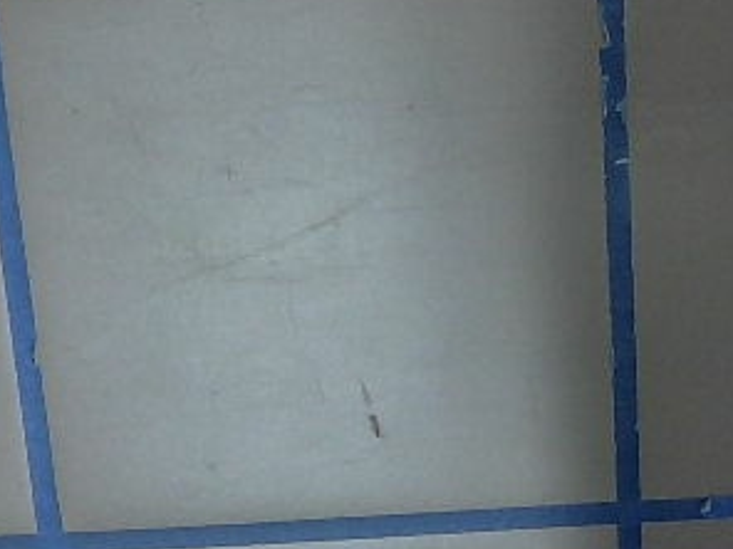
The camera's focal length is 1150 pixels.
From the lens, pixel (617, 436) is about 47 cm away.
The estimated depth of pixel (699, 124) from the camera is 43 cm.
The range from the camera to pixel (199, 174) is 46 cm.
The distance from the camera to pixel (263, 419) is 48 cm.
Pixel (489, 297) is at a depth of 46 cm.
